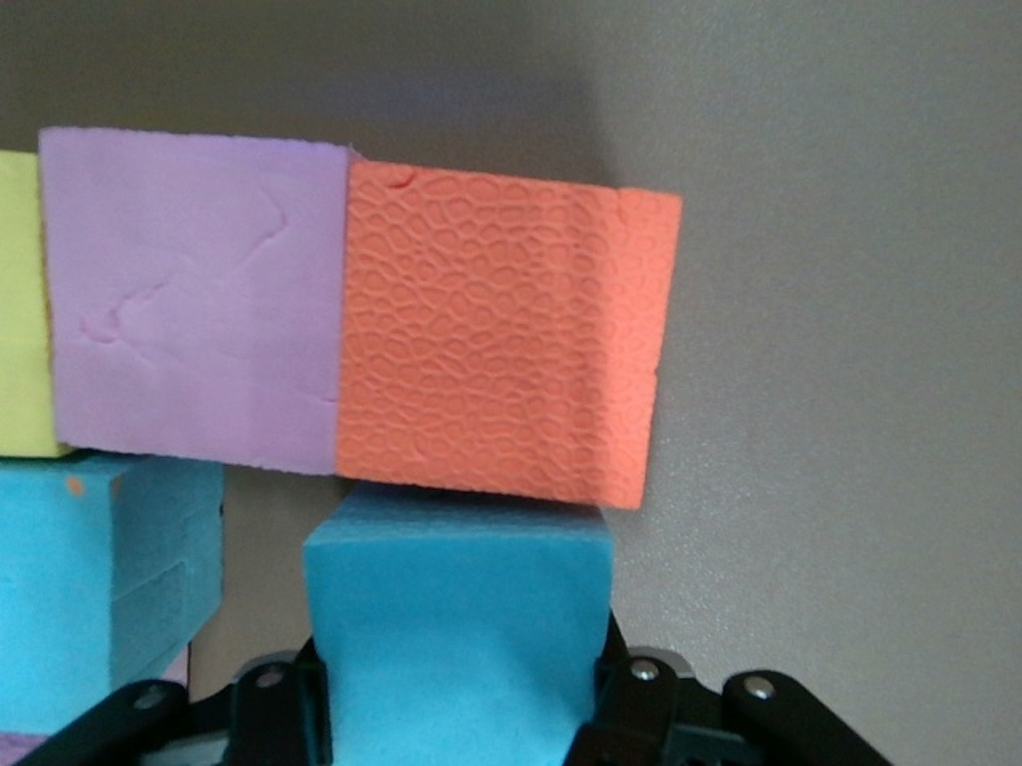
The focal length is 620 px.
<question>Is the orange block @ 505,299 broader than 2.5 cm? True or false?</question>
<answer>true</answer>
<question>Relative to the cyan block @ 459,607, is the orange block @ 505,299 up or down in the image?</question>
<answer>up</answer>
